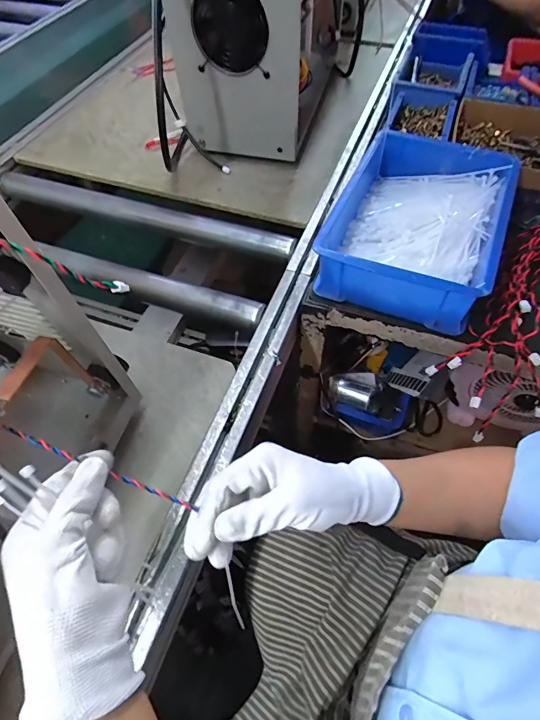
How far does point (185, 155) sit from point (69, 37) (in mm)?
766

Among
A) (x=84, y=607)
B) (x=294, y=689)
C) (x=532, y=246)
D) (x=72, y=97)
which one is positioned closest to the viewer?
(x=84, y=607)

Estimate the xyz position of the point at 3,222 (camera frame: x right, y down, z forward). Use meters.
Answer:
(-0.164, -0.085, 0.242)

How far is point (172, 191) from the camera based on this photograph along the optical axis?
0.712m

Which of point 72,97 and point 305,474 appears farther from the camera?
point 72,97

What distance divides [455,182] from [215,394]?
48.5cm

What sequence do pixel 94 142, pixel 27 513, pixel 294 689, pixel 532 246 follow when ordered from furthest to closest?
pixel 94 142
pixel 532 246
pixel 294 689
pixel 27 513

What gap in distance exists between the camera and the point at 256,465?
28.9 centimetres

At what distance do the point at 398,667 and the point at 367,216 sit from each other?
523 millimetres

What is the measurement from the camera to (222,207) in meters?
0.677

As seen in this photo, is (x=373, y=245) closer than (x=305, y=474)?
No

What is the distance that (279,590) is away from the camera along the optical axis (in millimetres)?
528

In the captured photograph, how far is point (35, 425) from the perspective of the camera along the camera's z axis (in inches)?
17.27

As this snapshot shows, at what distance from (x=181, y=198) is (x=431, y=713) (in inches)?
28.56

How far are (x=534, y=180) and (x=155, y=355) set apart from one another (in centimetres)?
61.1

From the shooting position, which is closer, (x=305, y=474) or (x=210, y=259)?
(x=305, y=474)

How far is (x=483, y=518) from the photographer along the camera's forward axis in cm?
34.7

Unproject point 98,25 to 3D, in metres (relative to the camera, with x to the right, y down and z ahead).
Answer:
(-0.480, -0.936, 1.108)

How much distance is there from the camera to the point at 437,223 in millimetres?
532

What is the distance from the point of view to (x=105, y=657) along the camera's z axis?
0.739 feet

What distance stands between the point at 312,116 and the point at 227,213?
1.024 feet

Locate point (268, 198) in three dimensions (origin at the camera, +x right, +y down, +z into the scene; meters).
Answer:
(-0.003, -0.282, 0.686)

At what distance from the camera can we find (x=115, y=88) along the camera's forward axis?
3.048 feet
